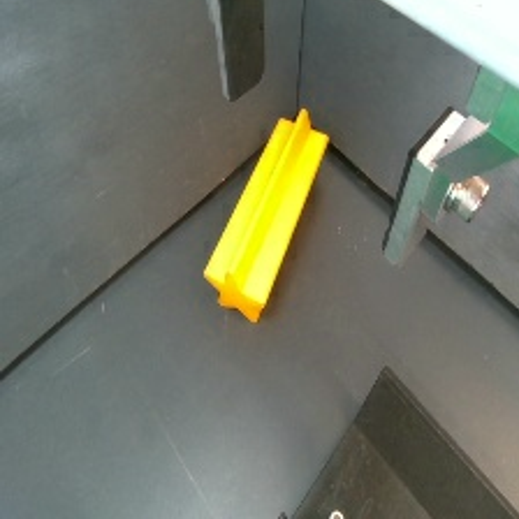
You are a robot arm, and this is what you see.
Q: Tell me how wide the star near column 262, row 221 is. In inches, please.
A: 2.1
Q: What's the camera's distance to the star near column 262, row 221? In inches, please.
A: 11.7
